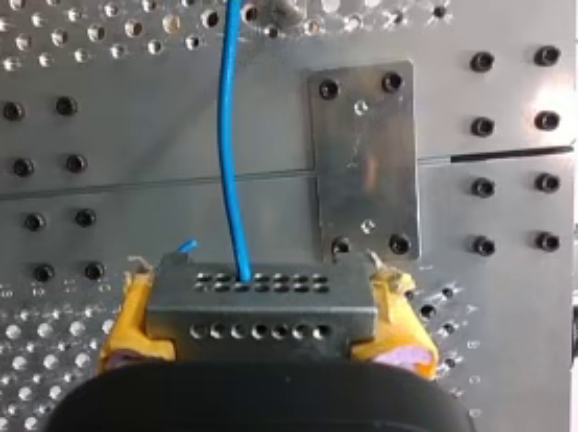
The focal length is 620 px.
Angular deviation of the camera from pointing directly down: 12 degrees
